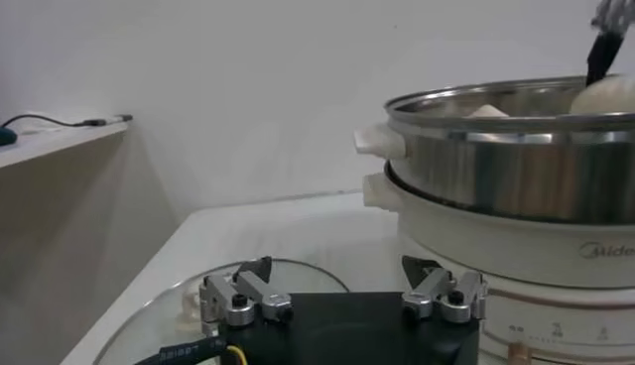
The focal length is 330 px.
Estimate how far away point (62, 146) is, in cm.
50.3
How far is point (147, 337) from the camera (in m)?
0.370
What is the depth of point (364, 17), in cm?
60.2
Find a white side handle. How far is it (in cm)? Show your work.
Pixel: (380, 142)
Edge pixels: (354, 141), (405, 141)
Size in pixels = 405 - 354 = 51 px
Real size ~ 5.2 cm
Depth = focal length * real size / size in pixels = 330 * 5.2 / 51 = 33.6 cm
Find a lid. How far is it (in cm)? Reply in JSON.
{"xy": [164, 324], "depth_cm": 38.6}
